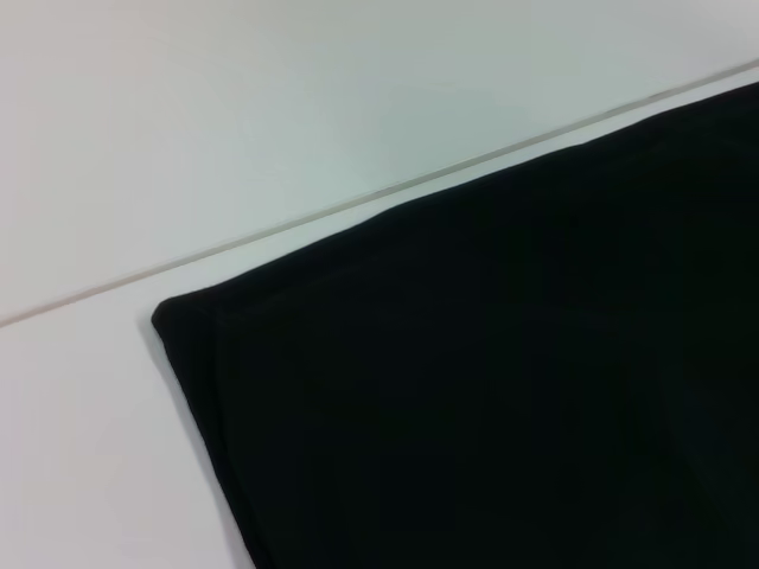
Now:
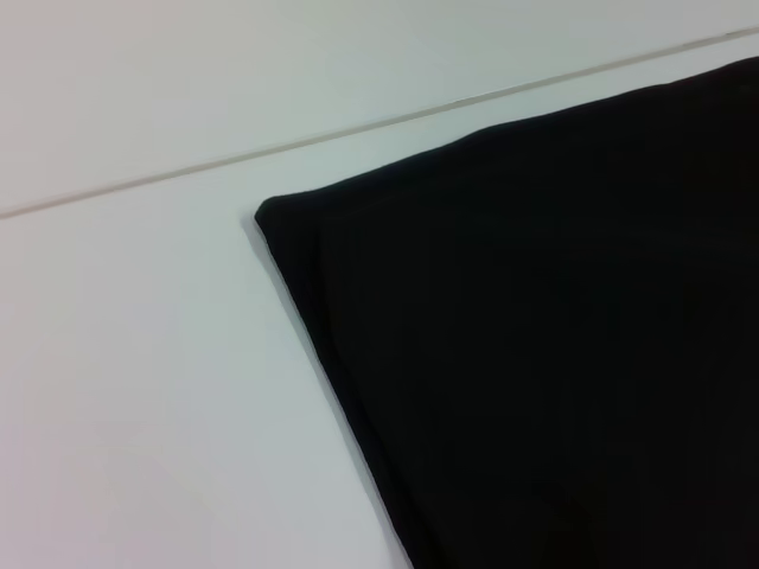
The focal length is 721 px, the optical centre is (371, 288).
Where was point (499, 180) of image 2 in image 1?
[413, 267]
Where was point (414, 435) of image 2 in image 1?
out of view
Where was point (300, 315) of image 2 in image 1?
[196, 430]
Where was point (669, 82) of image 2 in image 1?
[590, 150]
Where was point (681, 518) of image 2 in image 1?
out of view
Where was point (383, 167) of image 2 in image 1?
[292, 256]
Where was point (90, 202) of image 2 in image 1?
out of view
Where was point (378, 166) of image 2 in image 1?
[288, 254]
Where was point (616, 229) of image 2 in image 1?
[532, 316]
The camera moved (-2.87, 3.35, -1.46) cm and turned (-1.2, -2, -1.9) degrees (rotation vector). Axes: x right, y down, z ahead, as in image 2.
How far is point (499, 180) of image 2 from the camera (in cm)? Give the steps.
Match in image 1: (413, 267)
Lens distortion: small
With the camera's turn undone = (413, 267) rotated by (1.2, 2, 1.9) degrees = (439, 254)
Disparity in y = 254 − 180 = 74 px
Pixels from centre = 254 − 288 = -34 px
Depth = (focal length × move down − pixels from centre × move ahead) / disparity = (721 × 3.35 − (-34) × (-1.46)) / 74 = (2415.35 − 49.64) / 74 = 2365.71 / 74 = 32.0 cm
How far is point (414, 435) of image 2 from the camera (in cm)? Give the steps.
Match in image 1: out of view, so can't triangulate
Depth ≈ 24.8 cm
